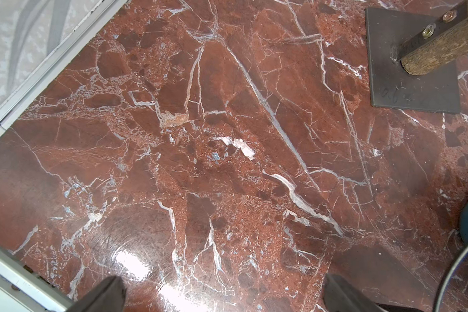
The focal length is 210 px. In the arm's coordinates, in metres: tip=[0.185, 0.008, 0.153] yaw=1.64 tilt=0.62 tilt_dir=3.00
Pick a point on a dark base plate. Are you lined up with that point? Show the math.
Dark base plate: pixel (430, 92)
Spot straight below the gripper: (204, 233)
Error right in the image: about 0.324 m
Error up in the image: about 0.179 m
Image right, in the arm's axes = (cos(yaw), sin(yaw)) = (cos(1.64), sin(1.64)) = (-0.069, 0.998)
Image up, in the arm's axes = (-sin(yaw), cos(yaw)) = (-0.998, -0.069)
Move = error right * image right + error up * image up = 0.324 * (-0.069, 0.998) + 0.179 * (-0.998, -0.069) = (-0.201, 0.311) m
Goal = tip + move = (0.185, 0.008) + (-0.201, 0.311) = (-0.016, 0.319) m
Length of the move = sqrt((-0.201)^2 + 0.311^2) = 0.370 m
Lined up (within 0.02 m)? 0.370 >= 0.02, so no
